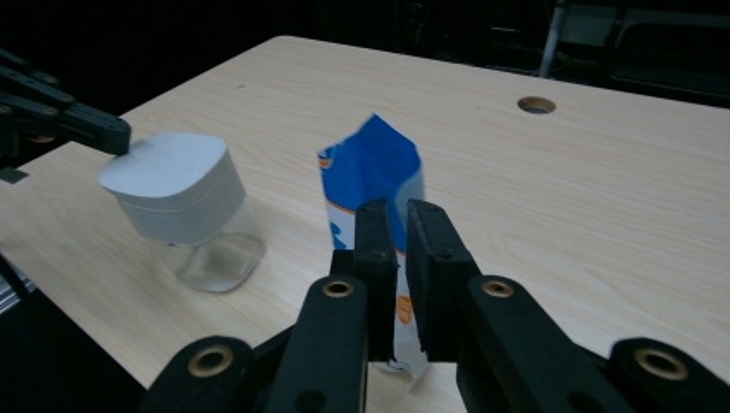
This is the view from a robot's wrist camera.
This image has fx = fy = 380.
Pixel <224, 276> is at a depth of 31.6 centimeters.
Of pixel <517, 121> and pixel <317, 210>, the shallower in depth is pixel <317, 210>.
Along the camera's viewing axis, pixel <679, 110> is 47.3 centimeters out.
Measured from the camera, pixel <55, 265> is 36.0 centimeters away.
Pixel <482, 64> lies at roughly 190.4 centimeters from the camera.
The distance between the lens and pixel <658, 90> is 95.1 centimeters.
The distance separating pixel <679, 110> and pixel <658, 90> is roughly 61.9 centimeters.
